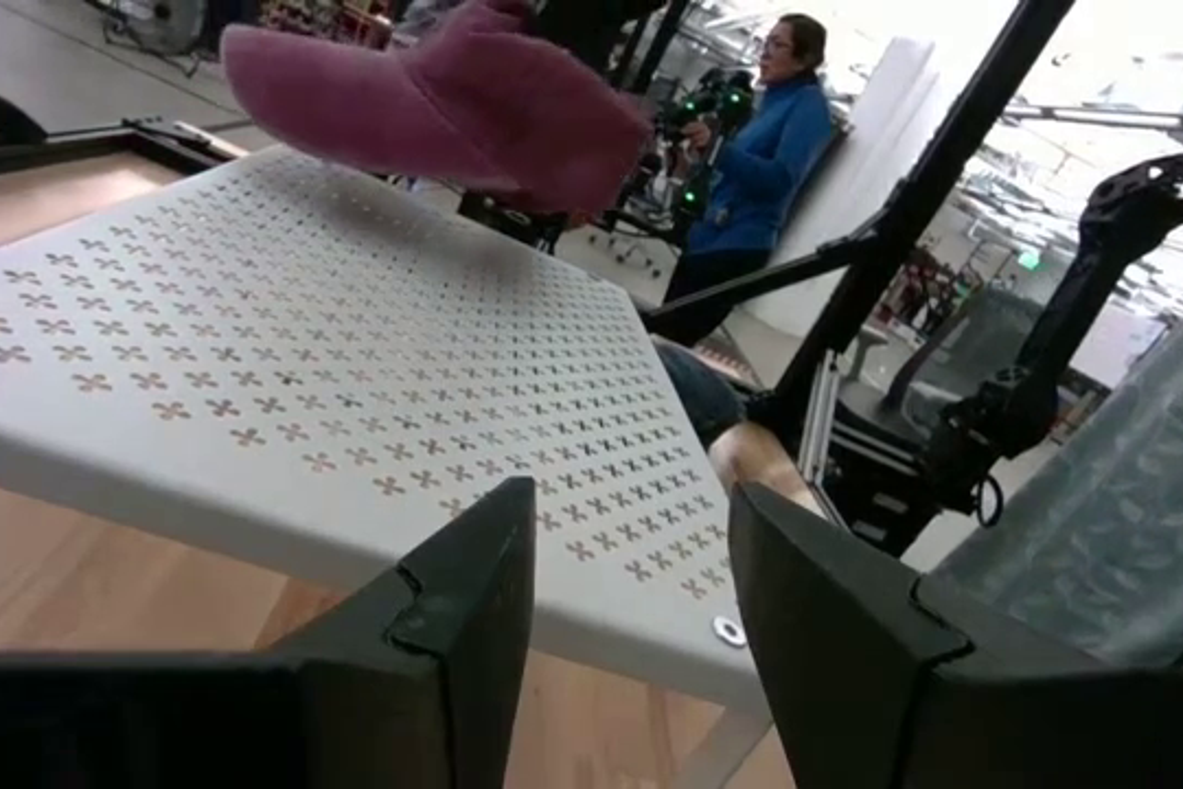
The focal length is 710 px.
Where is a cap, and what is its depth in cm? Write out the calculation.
Location: (437, 99)
Endpoints: (225, 36), (650, 132)
Size in pixels = √((650 − 225)² + (132 − 36)²) = 436 px
Physical size ≈ 19.1 cm
Distance from the camera = focal length × physical size / size in pixels = 710 × 19.1 / 436 = 31.1 cm
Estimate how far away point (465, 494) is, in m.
0.172
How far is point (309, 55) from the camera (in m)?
0.303
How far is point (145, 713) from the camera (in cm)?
3.4
